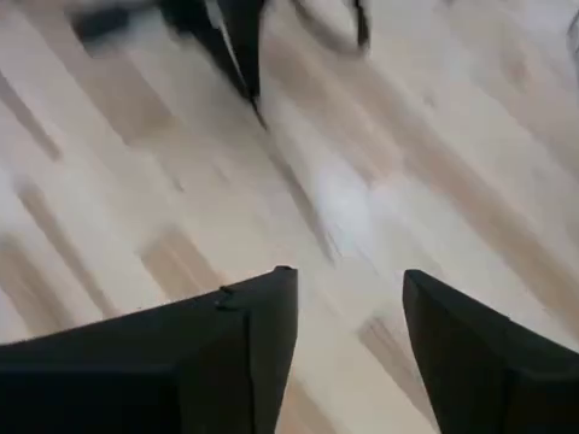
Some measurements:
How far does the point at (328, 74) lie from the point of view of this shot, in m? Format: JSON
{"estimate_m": 0.360}

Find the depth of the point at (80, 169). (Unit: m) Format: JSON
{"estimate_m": 0.331}

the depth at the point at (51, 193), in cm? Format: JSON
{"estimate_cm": 32.4}

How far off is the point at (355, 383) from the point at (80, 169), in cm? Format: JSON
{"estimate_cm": 27.6}

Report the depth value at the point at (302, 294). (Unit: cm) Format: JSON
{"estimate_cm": 30.0}

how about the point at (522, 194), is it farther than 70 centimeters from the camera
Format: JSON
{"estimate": false}

